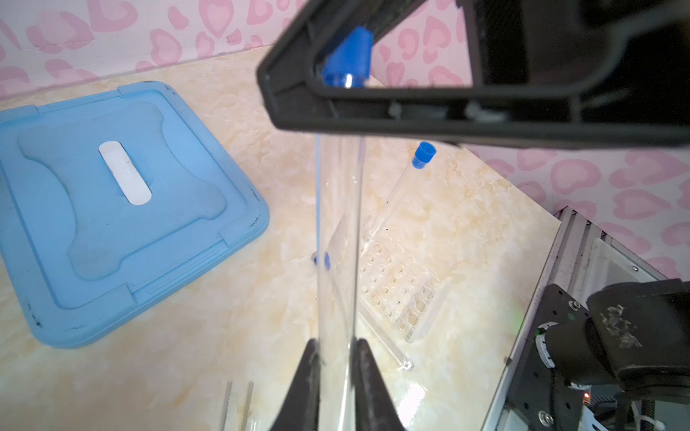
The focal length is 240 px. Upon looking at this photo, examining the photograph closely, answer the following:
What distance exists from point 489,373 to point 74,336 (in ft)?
1.404

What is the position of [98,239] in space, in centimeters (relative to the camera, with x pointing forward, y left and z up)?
(26.0, 25.6, -2.5)

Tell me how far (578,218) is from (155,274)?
708mm

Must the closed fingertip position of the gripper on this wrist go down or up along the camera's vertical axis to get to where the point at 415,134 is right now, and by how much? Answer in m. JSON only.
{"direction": "up", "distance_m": 0.067}

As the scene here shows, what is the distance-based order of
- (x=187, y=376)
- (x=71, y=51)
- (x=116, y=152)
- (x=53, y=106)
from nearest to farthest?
(x=187, y=376) → (x=116, y=152) → (x=53, y=106) → (x=71, y=51)

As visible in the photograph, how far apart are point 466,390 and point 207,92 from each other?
0.577m

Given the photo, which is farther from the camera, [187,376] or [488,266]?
[488,266]

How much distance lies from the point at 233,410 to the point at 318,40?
280 millimetres

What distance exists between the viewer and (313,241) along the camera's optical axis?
1.081 feet

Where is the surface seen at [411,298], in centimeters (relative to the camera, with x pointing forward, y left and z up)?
(31.6, -9.8, -10.3)

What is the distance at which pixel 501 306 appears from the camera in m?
0.339

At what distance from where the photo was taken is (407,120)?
0.054 m

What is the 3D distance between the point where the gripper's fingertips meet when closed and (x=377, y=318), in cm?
21.7

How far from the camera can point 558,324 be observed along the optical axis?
0.303m

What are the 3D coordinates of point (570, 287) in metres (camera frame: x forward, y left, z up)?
(0.381, -0.370, -0.107)

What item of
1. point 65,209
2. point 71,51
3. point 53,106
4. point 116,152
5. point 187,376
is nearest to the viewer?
point 187,376

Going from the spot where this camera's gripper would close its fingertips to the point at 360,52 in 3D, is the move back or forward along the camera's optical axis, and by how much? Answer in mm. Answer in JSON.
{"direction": "back", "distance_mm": 34}

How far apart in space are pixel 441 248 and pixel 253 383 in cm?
29.5

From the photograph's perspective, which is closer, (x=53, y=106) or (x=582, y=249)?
(x=53, y=106)

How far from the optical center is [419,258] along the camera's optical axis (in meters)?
0.352

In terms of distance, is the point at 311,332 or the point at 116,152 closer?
the point at 311,332

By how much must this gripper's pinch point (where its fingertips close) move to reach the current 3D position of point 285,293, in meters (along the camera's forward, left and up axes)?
(0.193, 0.060, -0.037)

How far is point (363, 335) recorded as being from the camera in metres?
0.280

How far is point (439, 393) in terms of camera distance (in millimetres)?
265

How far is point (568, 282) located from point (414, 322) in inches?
11.37

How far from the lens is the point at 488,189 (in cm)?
46.7

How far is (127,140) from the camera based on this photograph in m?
0.335
